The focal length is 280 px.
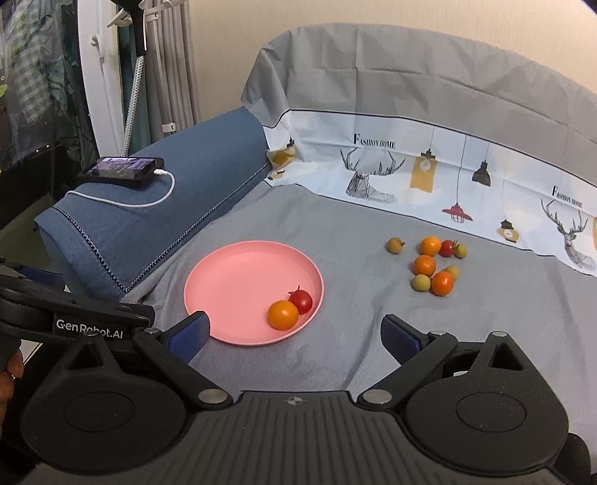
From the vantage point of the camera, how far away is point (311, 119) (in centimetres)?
69.0

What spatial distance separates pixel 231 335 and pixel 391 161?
22.14 inches

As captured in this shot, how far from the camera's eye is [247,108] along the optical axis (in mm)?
725

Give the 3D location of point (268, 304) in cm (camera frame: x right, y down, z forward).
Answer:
(-3.9, 7.6, 38.4)

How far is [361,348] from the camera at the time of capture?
33.0cm

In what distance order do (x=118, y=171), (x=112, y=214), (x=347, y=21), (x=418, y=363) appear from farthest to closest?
(x=347, y=21) → (x=118, y=171) → (x=112, y=214) → (x=418, y=363)

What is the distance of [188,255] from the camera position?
1.437 feet

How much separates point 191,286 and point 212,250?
89 mm

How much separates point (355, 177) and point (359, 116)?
0.17 meters

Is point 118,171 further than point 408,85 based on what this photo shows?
No

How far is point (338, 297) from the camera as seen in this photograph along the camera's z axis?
0.40 m

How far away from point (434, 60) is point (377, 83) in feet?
0.55

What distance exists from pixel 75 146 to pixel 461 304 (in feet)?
7.20

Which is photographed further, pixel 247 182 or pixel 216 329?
pixel 247 182

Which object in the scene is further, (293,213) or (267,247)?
(293,213)

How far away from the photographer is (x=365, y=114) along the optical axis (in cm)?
64.5

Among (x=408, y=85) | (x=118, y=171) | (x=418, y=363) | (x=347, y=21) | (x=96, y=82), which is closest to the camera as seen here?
(x=418, y=363)

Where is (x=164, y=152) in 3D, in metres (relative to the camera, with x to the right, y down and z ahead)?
(-0.250, -0.184, 0.465)

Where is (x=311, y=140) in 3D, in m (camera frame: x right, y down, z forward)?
(0.042, -0.299, 0.725)

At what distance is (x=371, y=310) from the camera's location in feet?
1.24

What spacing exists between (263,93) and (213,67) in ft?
1.40

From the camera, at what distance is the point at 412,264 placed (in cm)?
45.4

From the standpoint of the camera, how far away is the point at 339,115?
667 mm
